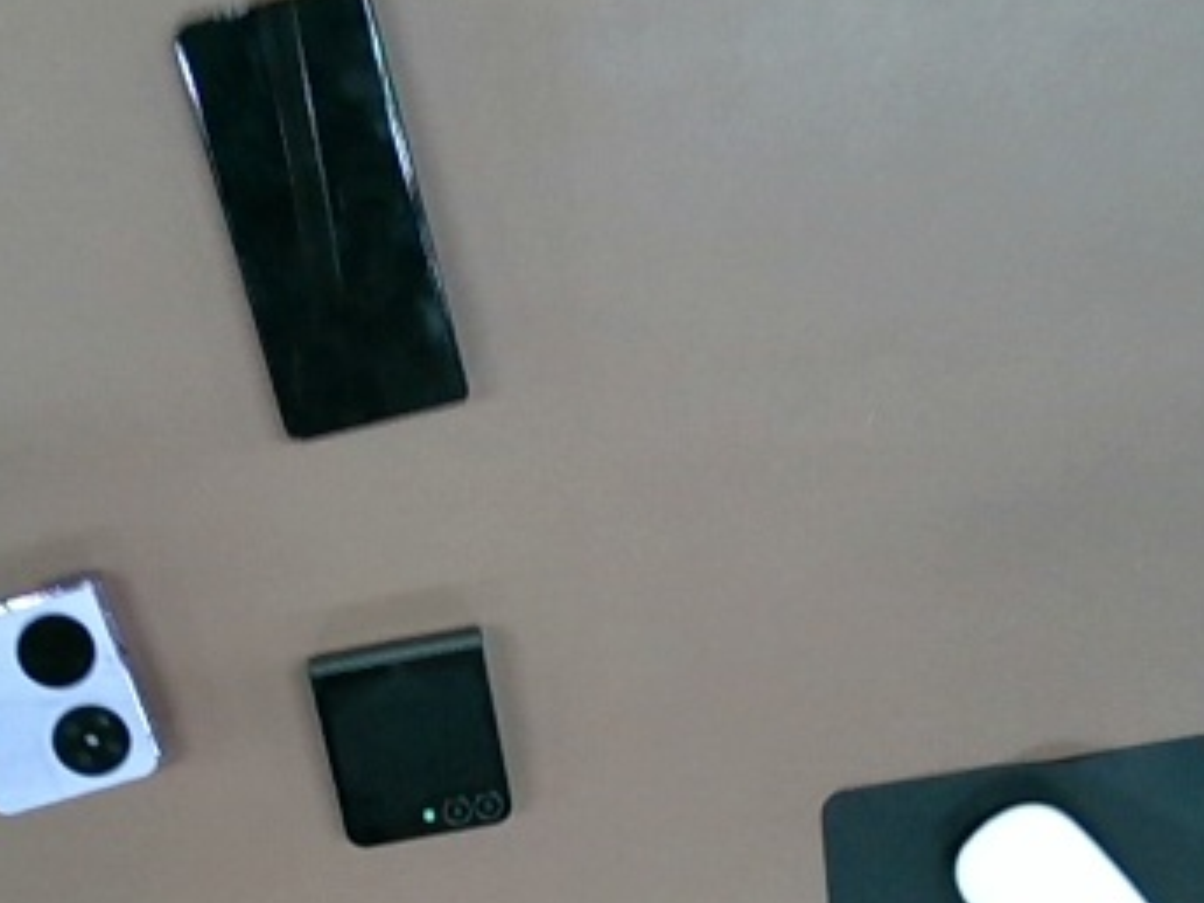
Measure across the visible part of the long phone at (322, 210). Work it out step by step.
Physical span ≈ 7.2 cm
Edges: (231, 237), (419, 183)
Span in pixels = √((419 - 231)² + (237 - 183)²) = 196 px
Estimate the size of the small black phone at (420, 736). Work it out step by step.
Physical span ≈ 7.1 cm
Edges: (325, 754), (498, 723)
Span in pixels = √((498 - 325)² + (754 - 723)²) = 176 px
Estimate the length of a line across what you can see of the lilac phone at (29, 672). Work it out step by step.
Physical span ≈ 8.5 cm
Edges: (4, 604), (77, 797)
Span in pixels = √((77 - 4)² + (797 - 604)²) = 206 px
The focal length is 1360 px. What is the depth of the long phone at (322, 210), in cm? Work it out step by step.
Distance from the camera = focal length × physical span / span in pixels = 1360 × 7.2 / 196 = 50.0 cm
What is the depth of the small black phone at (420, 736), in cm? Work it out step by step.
Distance from the camera = focal length × physical span / span in pixels = 1360 × 7.1 / 176 = 54.9 cm
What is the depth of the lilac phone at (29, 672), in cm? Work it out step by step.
Distance from the camera = focal length × physical span / span in pixels = 1360 × 8.5 / 206 = 56.1 cm
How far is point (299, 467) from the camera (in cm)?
53.0
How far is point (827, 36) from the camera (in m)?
0.489
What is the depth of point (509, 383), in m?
0.523
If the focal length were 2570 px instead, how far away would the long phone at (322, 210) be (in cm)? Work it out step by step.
Distance from the camera = focal length × physical span / span in pixels = 2570 × 7.2 / 196 = 94.4 cm
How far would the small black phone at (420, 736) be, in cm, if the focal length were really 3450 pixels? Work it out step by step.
Distance from the camera = focal length × physical span / span in pixels = 3450 × 7.1 / 176 = 139.2 cm
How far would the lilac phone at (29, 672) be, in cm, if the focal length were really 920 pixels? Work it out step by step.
Distance from the camera = focal length × physical span / span in pixels = 920 × 8.5 / 206 = 38.0 cm
